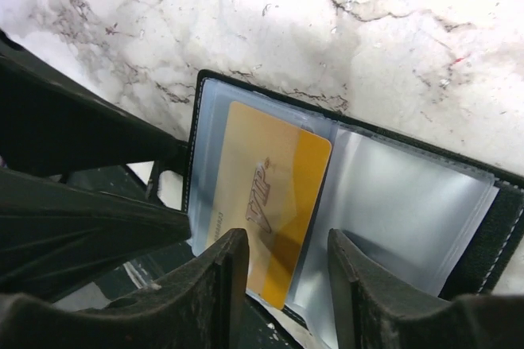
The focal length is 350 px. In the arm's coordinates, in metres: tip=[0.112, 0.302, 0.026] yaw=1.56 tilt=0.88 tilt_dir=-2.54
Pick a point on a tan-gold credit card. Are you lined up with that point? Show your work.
Tan-gold credit card: pixel (275, 155)
Spot straight below the gripper: (300, 230)
Offset right in the image ≈ -0.013 m
Offset up in the image ≈ 0.033 m
Image right, in the arm's axes = (cos(yaw), sin(yaw)) = (cos(1.56), sin(1.56)) = (0.011, 1.000)
Image up, in the arm's axes = (-sin(yaw), cos(yaw)) = (-1.000, 0.011)
Move = offset right × image right + offset up × image up = -0.013 × (0.011, 1.000) + 0.033 × (-1.000, 0.011) = (-0.033, -0.013) m
New position = tip + move = (0.112, 0.302) + (-0.033, -0.013) = (0.079, 0.289) m
Distance to move = √((-0.033)² + (-0.013)²) = 0.035 m
Lined up (within 0.02 m)? 0.035 ≥ 0.02, so no
